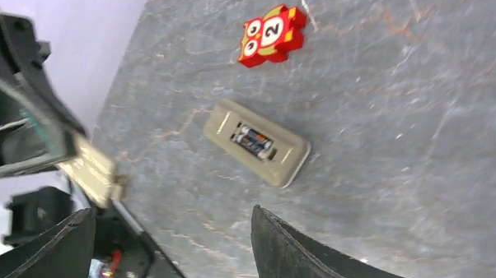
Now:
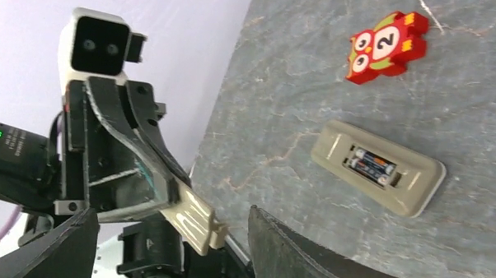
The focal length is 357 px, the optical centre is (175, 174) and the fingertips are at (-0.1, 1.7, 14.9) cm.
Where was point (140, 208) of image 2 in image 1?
[33, 163]
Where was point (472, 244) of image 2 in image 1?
[324, 209]
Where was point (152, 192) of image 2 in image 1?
[45, 145]
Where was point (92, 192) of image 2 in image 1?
out of view
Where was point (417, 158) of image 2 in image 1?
[290, 136]
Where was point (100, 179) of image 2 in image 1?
out of view
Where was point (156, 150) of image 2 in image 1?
[46, 99]
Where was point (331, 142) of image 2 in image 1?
[221, 119]
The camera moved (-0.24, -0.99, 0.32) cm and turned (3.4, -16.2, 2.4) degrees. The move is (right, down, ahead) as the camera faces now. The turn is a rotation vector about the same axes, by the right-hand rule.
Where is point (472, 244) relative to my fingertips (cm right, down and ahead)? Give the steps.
In image 1: (324, 209)
Lens distortion: small
Corrected for the turn = (324, 209) rotated by (-3.4, 16.2, -2.4) degrees = (467, 229)
Parallax in y = 229 - 244 = -15 px
Pixels from centre = 229 - 174 = 55 px
Depth = (focal length * move down - pixels from centre * move ahead) / parallax = (357 * (-0.99) - 55 * 0.32) / (-15) = (-353.43 - 17.6) / (-15) = -371.03 / (-15) = 24.7 cm
Right of the camera: about 20.8 cm
Down from the camera: about 4.9 cm
From the fingertips = (right, down, depth) - fingertips = (20.8, 4.9, 24.7) - (-0.1, 1.7, 14.9) = (20.9, 3.2, 9.8) cm
Between the fingers? no
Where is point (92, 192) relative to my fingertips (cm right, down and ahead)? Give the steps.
In image 1: out of view, so can't triangulate
Depth by eye: about 23.1 cm
Right of the camera = (x - centre x) * depth / focal length = (92 - 175) * 23.1 / 357 = -5.4 cm
Down from the camera = (y - centre y) * depth / focal length = (192 - 174) * 23.1 / 357 = 1.2 cm
From the fingertips = (right, down, depth) - fingertips = (-5.4, 1.2, 23.1) - (-0.1, 1.7, 14.9) = (-5.3, -0.5, 8.2) cm
Between the fingers? no
